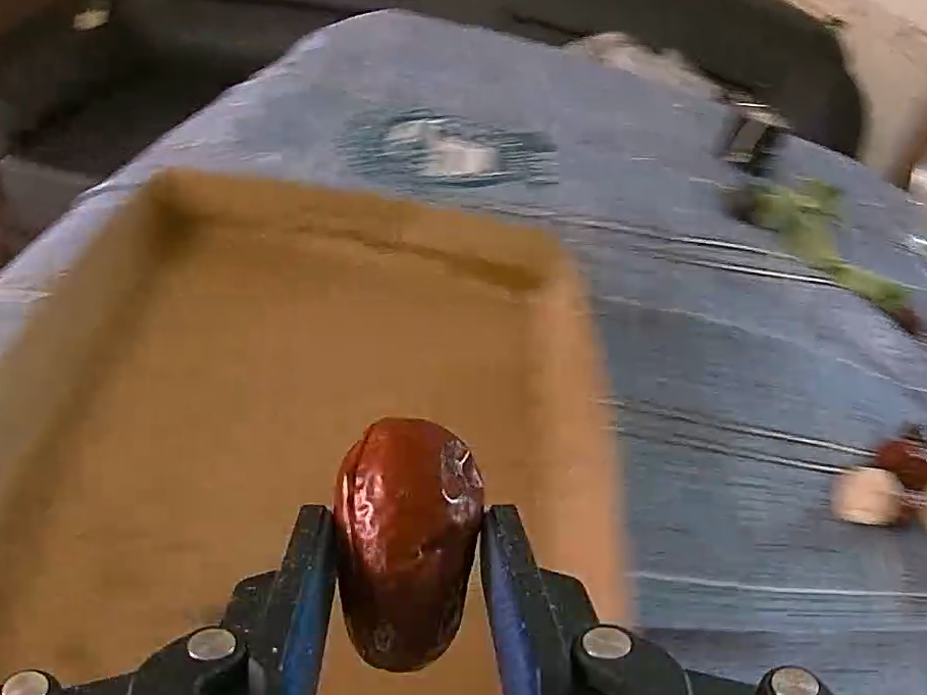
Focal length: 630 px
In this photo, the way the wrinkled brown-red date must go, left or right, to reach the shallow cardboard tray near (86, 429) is left.
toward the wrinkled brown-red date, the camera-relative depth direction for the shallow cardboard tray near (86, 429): closer
